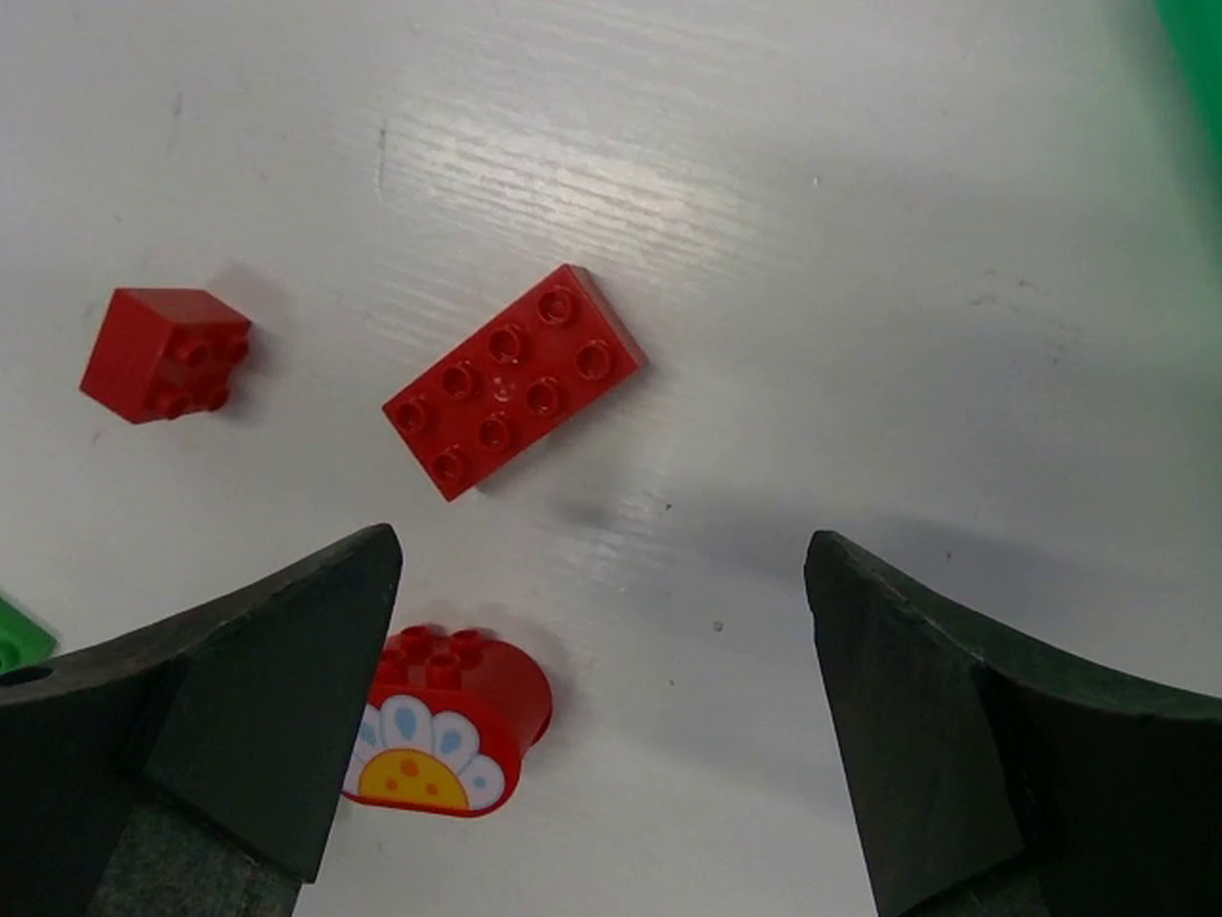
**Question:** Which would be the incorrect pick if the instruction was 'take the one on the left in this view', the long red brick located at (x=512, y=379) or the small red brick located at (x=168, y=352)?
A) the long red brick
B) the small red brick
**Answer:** A

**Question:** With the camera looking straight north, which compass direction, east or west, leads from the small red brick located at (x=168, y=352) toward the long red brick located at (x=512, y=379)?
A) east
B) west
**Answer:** A

